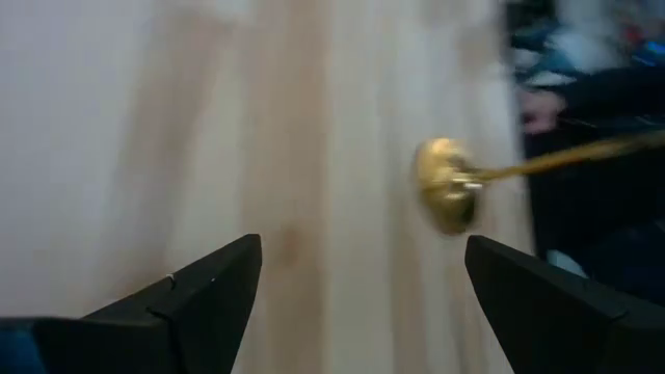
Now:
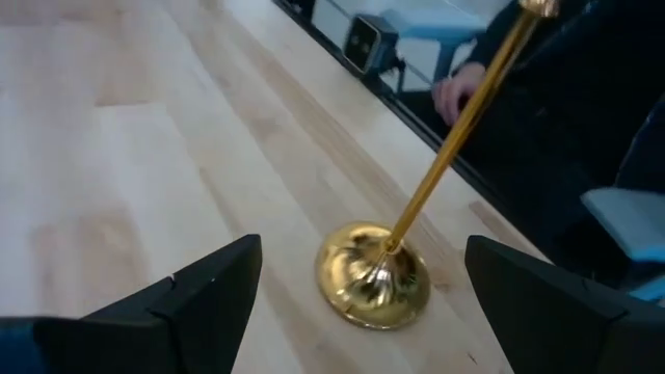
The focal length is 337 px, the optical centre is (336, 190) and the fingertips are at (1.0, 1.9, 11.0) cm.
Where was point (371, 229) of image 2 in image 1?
[464, 156]
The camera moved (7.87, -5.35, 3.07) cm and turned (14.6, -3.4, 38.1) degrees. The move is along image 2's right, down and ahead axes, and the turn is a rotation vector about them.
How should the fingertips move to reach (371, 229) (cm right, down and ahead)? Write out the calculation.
Match in image 1: (464, 156)
Lens distortion: small
Corrected for the turn = (464, 156) rotated by (-14.6, 3.4, -38.1) degrees = (462, 158)
Shift in x = 462 - 371 = 91 px
Pixels from centre = 462 - 336 = 126 px
Depth = (focal length × move right - pixels from centre × move ahead) / shift = (337 × 7.87 - 126 × 3.07) / 91 = (2652.19 - 386.82) / 91 = 2265.37 / 91 = 24.9 cm
Right of the camera = (x - centre x) × depth / focal length = (371 - 336) × 24.9 / 337 = 2.6 cm
Down from the camera = (y - centre y) × depth / focal length = (229 - 190) × 24.9 / 337 = 2.9 cm
From the fingertips = (right, down, depth) - fingertips = (2.6, 2.9, 24.9) - (1.0, 1.9, 11.0) = (1.6, 1.0, 13.9) cm
Would closing now pinch that exact spot? no
